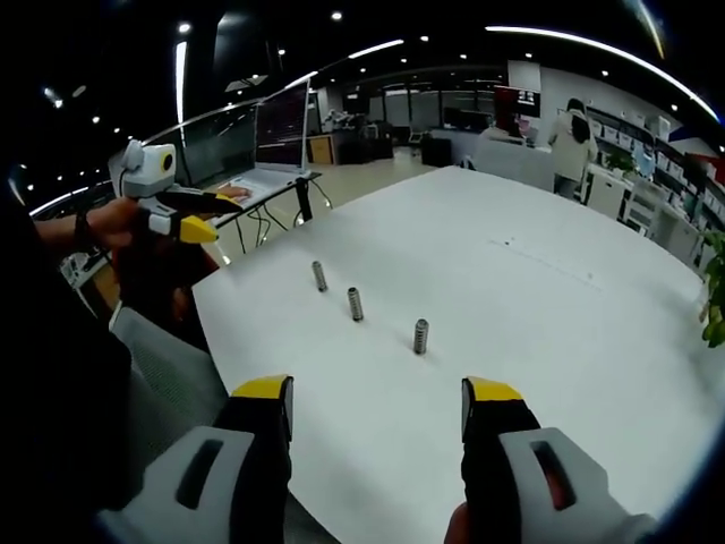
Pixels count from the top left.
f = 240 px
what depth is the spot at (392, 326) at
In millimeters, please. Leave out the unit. 340
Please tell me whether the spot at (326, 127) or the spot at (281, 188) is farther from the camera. spot at (326, 127)
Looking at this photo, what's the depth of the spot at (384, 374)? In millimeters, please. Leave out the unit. 279
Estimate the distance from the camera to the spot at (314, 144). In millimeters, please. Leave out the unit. 4660
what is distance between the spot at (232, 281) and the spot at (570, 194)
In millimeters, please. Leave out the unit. 2844
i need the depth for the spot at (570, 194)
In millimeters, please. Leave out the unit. 1753
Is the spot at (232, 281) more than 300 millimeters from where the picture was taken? Yes.
